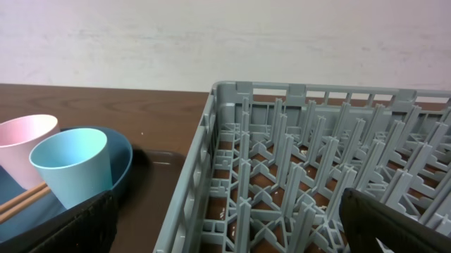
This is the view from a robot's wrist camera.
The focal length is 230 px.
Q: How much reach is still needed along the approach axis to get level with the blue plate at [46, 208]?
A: The remaining forward travel before the fingers are even with the blue plate is 5.5 inches.
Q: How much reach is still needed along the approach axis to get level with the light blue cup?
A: The remaining forward travel before the fingers are even with the light blue cup is 6.6 inches.
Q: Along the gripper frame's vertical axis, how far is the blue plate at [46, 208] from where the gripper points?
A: For the arm to point straight at the blue plate at [46, 208], its up/down shift in the gripper's own frame is 5.5 inches down.
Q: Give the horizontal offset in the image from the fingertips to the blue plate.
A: I need to move sideways to line up with the blue plate, and the move is 8.7 inches to the left.
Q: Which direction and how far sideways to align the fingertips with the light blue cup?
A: Relative to the jaws, the side-to-side position of the light blue cup is 7.6 inches to the left.
